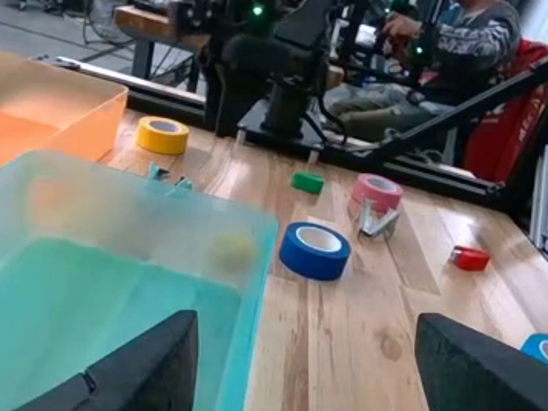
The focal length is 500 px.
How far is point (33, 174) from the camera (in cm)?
34.4
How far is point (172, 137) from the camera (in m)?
0.569
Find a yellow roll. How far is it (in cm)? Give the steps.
Position in the image: (163, 135)
Edges: (137, 131), (187, 140)
Size in pixels = sqrt((187 - 137)**2 + (140 - 131)**2) = 51 px
Real size ~ 5.7 cm
Distance from the camera = focal length * real size / size in pixels = 500 * 5.7 / 51 = 55.9 cm
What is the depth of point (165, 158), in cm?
56.8
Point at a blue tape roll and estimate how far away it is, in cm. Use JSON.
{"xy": [313, 253], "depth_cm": 40.9}
